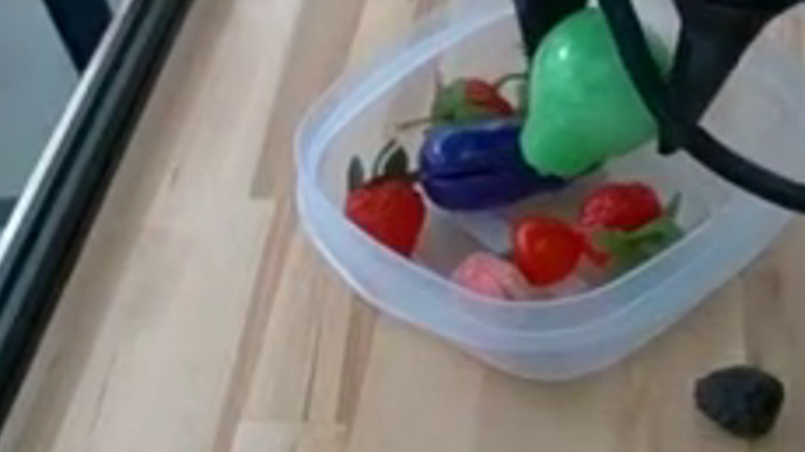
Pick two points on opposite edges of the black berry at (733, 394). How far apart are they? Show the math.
Real span ~ 2.7 cm
Edge pixels: (701, 378), (776, 416)
Span in the image = sqrt((776 - 701)**2 + (416 - 378)**2) = 84 px
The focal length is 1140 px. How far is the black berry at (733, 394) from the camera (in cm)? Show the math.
Distance from the camera = focal length * real span / span in the image = 1140 * 2.7 / 84 = 36.6 cm
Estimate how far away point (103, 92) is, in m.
0.559
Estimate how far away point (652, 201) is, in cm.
44.2
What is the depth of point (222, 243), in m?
0.489
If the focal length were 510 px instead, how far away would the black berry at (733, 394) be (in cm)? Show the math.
Distance from the camera = focal length * real span / span in the image = 510 * 2.7 / 84 = 16.4 cm
